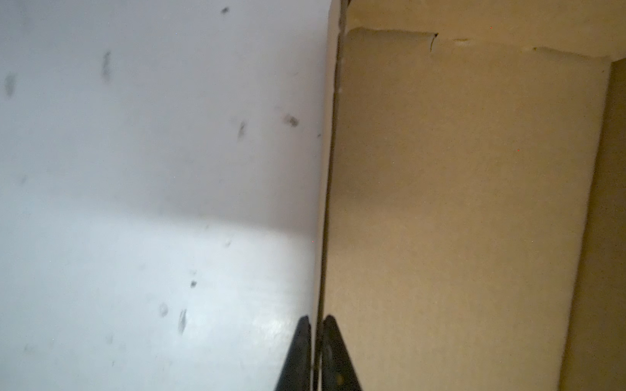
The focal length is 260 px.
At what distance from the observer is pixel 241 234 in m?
0.132

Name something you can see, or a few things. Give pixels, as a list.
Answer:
- wall (327, 195)

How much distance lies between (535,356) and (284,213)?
0.157 m

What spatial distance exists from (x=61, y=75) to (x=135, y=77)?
30 millimetres

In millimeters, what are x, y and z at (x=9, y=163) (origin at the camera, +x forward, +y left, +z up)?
(116, 135, 14)

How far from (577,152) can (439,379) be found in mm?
133

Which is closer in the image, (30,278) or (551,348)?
(30,278)

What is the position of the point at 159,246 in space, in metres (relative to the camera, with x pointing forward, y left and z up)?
(0.128, 0.075, -0.023)

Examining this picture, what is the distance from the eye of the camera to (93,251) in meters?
0.125

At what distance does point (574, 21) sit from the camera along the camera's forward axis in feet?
0.330

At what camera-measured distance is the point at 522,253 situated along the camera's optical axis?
0.449 ft

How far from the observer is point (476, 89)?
0.395 ft

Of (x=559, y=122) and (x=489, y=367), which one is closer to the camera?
(x=559, y=122)

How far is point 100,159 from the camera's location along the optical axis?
119 mm

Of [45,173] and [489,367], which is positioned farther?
[489,367]

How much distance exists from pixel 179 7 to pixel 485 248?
0.184 meters

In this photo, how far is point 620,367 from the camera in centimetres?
12.6

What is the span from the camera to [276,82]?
0.400 feet
